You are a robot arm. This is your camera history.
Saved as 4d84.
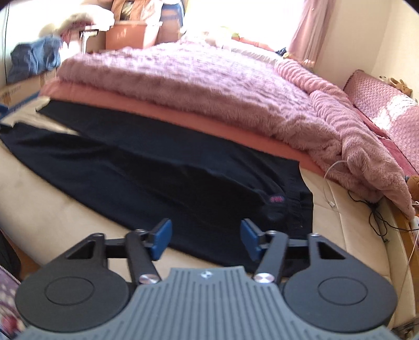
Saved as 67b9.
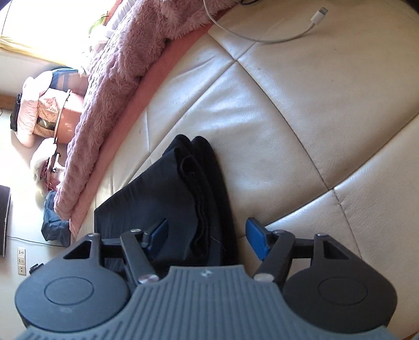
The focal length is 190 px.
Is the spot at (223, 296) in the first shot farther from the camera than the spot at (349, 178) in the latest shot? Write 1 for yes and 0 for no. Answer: 0
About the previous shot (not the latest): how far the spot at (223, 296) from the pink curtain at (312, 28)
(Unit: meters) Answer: 2.343
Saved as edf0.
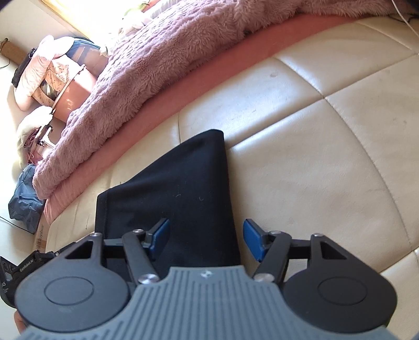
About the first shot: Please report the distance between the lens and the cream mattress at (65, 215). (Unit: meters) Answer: 0.284
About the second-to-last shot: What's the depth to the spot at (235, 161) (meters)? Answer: 0.184
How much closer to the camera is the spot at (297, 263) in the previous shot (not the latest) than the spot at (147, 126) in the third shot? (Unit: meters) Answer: 0.275
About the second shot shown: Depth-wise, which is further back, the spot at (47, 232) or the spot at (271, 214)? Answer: spot at (47, 232)
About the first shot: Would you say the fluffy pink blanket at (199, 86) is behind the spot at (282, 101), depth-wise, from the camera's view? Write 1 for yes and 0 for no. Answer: 0
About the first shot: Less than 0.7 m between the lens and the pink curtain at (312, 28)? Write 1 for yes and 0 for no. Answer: 0
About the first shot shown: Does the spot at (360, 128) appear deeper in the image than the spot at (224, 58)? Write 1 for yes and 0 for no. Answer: 0
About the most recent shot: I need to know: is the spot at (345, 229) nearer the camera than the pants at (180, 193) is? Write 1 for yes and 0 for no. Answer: 1
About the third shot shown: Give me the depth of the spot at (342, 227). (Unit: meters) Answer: 0.125
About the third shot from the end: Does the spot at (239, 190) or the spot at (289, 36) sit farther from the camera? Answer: spot at (289, 36)
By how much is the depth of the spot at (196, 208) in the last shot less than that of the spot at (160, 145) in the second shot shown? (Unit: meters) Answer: 0.120
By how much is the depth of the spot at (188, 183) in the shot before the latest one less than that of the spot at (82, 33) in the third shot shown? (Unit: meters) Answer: 1.231
